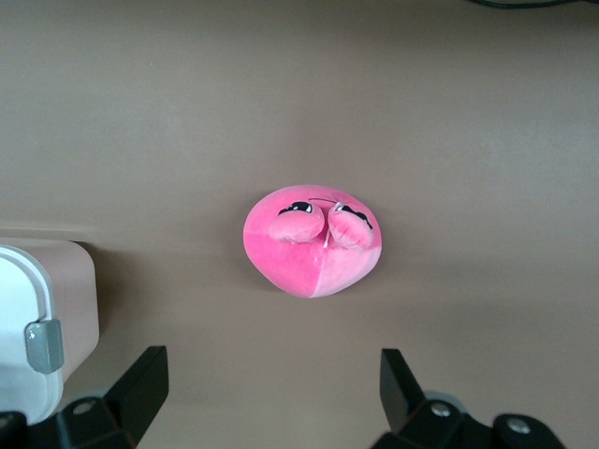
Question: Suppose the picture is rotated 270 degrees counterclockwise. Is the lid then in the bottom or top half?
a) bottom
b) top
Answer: b) top

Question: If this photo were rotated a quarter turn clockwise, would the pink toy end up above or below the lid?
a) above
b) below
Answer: b) below

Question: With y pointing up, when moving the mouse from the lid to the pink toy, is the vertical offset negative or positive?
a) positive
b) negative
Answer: a) positive

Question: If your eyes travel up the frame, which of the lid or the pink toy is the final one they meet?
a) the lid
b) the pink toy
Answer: b) the pink toy

